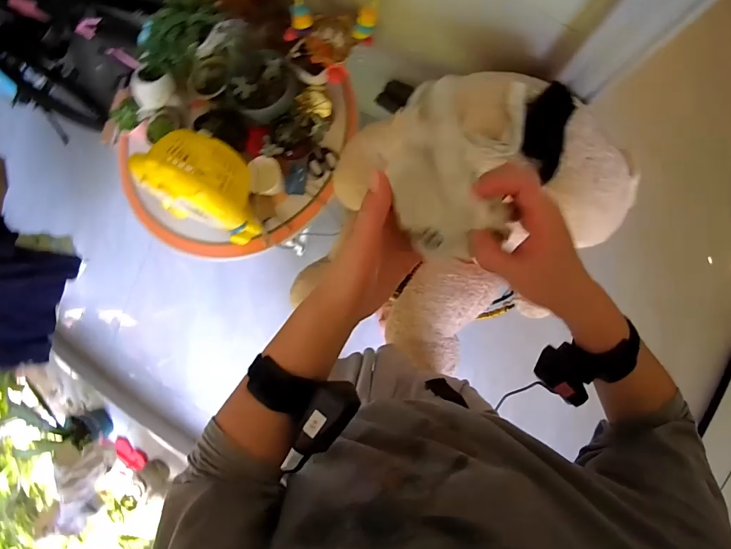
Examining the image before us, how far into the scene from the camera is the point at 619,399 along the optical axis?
331mm

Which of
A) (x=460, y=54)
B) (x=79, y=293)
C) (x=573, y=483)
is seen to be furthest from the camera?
(x=79, y=293)

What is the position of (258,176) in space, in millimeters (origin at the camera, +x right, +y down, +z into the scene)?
(-197, -179, 773)

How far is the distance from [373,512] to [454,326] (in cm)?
70.9

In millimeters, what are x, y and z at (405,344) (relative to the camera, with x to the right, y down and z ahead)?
(89, 156, 962)

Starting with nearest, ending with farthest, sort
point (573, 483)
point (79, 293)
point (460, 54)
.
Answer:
point (573, 483)
point (460, 54)
point (79, 293)

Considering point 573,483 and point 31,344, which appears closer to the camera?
point 573,483

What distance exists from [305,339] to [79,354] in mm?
1381

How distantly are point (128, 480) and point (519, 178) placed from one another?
4.452 feet

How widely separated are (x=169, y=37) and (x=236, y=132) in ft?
0.79

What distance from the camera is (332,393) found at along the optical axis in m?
0.32

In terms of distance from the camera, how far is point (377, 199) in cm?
28.6

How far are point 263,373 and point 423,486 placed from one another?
0.15 m

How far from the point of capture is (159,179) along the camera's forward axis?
60.4 centimetres

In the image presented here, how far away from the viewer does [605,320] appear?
0.32 metres

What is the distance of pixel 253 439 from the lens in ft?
1.10

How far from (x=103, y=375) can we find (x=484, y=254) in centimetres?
148.9

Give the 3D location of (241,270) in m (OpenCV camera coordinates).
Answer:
(-0.393, -0.010, 1.345)

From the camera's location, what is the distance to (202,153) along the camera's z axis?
0.66 metres

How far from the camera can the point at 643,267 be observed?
167.6cm

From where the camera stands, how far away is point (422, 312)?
3.099 ft

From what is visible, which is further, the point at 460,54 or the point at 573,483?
the point at 460,54
